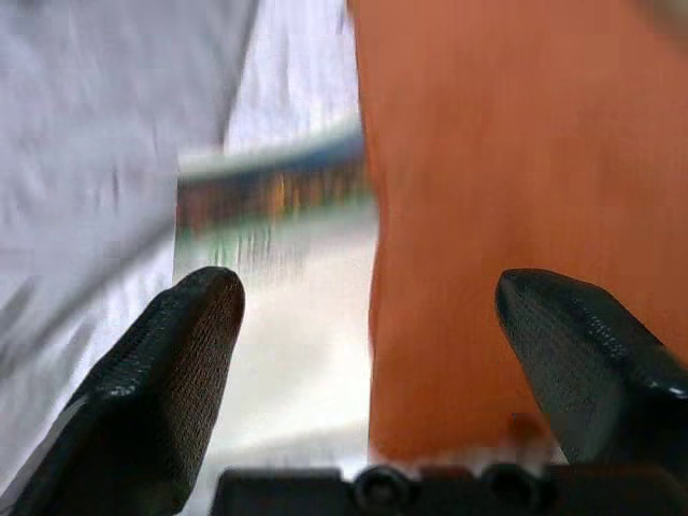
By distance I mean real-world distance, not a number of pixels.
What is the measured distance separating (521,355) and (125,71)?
63.2cm

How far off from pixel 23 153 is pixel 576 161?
565 mm

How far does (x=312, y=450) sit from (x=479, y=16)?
30.7 centimetres

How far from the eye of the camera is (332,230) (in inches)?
13.91

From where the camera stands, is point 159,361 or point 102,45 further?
point 102,45

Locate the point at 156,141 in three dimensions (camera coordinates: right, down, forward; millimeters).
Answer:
(-200, -121, 454)

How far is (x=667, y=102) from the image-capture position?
0.226 meters

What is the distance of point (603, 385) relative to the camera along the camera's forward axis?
0.211ft

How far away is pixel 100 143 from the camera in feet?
1.546

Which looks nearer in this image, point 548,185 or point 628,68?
point 548,185

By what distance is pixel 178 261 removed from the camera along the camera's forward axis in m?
0.355

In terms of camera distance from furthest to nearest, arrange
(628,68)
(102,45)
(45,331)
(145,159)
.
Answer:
1. (102,45)
2. (145,159)
3. (45,331)
4. (628,68)

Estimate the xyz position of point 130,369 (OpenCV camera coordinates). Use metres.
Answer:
(-0.030, 0.016, 0.061)

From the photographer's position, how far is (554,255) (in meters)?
0.187

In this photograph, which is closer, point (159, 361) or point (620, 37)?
point (159, 361)

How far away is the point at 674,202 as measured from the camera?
191 millimetres

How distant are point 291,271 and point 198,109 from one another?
0.260m

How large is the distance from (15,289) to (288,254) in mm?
230

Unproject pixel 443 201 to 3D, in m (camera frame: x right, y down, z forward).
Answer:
(0.050, -0.027, 0.221)

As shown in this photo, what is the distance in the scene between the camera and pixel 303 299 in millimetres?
323

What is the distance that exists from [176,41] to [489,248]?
0.569 meters

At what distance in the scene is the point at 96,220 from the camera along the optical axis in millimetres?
392

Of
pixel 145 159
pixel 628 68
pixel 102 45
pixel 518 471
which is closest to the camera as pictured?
pixel 518 471
